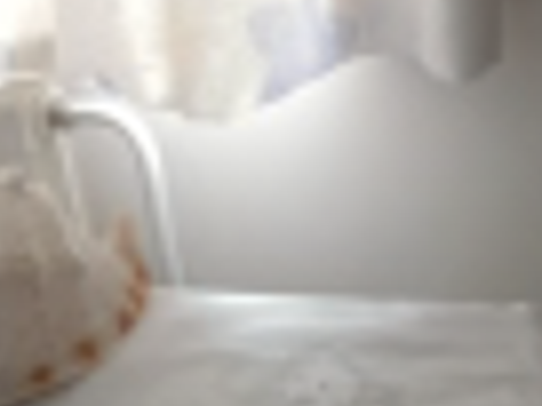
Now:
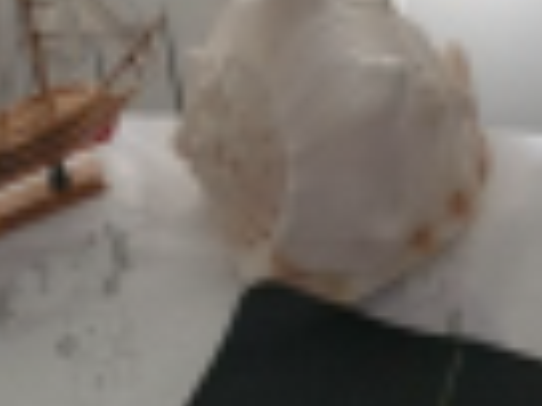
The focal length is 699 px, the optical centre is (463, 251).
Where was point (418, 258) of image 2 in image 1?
[33, 391]
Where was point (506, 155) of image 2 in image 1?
[157, 309]
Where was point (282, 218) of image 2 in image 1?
out of view
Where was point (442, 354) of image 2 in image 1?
out of view
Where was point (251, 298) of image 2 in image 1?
out of view
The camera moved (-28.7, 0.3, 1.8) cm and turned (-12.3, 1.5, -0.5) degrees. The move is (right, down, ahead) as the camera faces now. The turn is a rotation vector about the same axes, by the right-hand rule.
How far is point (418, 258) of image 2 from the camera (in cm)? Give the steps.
Match in image 1: (33, 391)
Lens distortion: too large to triangulate
Depth by eye: about 40.2 cm
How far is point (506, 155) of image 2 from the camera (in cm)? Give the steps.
Match in image 1: (157, 309)
Lens distortion: too large to triangulate
Depth by eye: about 49.5 cm
